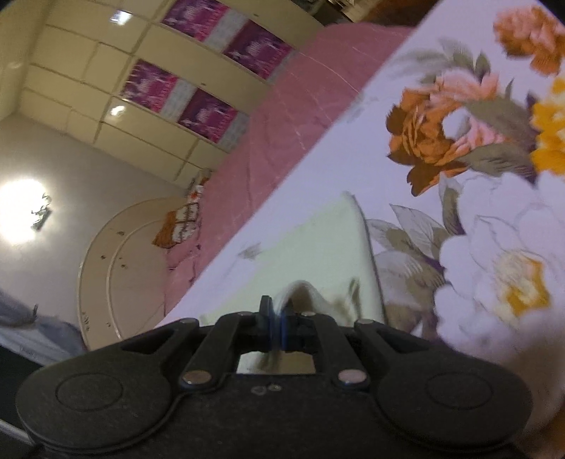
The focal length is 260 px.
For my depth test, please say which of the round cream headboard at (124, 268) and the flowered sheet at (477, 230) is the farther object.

The round cream headboard

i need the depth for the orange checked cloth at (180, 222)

6.1 ft

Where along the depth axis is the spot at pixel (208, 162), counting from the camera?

7.9 ft

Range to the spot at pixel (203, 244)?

4.9 ft

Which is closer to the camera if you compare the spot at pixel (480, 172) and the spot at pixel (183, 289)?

The spot at pixel (480, 172)

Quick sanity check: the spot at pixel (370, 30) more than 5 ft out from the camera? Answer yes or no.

No

